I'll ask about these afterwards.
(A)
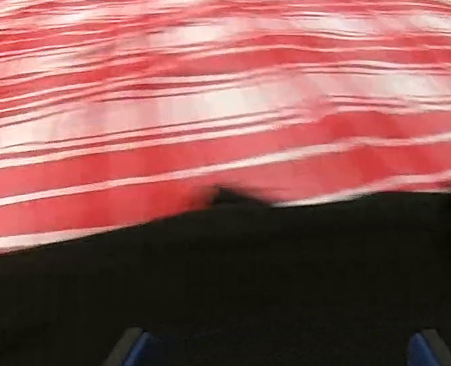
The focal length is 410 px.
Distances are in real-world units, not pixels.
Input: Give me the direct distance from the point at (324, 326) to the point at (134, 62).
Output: 311 mm
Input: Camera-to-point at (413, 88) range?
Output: 324 mm
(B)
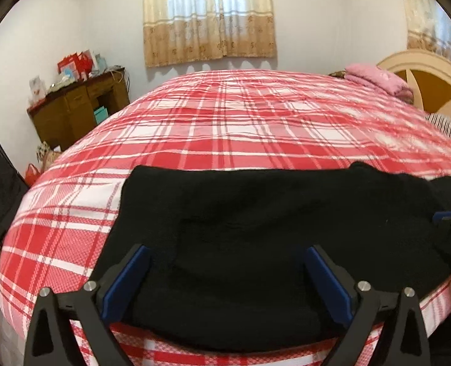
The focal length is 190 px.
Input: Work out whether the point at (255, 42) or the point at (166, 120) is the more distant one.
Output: the point at (255, 42)
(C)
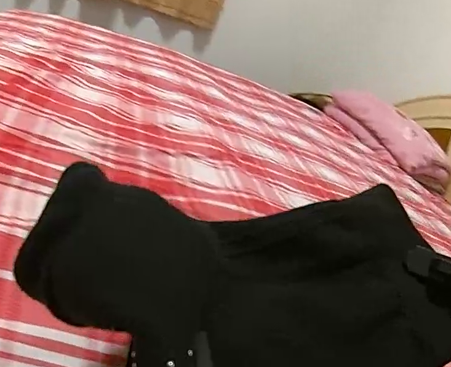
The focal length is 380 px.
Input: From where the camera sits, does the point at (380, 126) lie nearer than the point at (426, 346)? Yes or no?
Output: no
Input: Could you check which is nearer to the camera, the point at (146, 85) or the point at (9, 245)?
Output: the point at (9, 245)
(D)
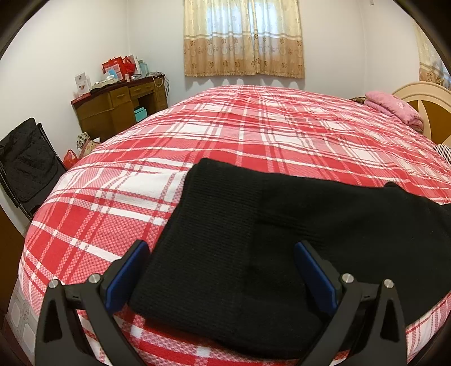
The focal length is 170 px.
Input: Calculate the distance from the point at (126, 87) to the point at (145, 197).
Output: 1770 mm
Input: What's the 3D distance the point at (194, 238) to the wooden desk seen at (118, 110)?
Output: 1678 mm
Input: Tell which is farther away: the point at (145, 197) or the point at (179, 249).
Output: the point at (145, 197)
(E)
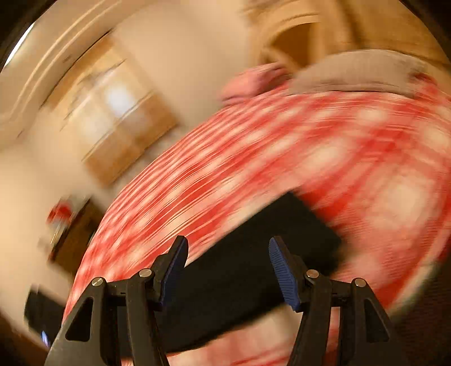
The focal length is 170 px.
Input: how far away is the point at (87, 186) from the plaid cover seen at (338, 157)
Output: 3069 mm
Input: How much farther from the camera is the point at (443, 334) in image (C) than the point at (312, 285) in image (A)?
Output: 57 mm
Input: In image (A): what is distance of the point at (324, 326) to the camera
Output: 153 mm
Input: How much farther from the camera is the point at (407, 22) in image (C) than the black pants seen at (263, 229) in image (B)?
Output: 1960 mm
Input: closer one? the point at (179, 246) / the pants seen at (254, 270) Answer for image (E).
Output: the point at (179, 246)
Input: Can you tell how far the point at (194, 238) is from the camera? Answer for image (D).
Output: 98 mm
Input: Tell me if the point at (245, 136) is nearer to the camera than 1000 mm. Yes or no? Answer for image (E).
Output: yes
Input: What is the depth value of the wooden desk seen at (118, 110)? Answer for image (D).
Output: 1256 mm
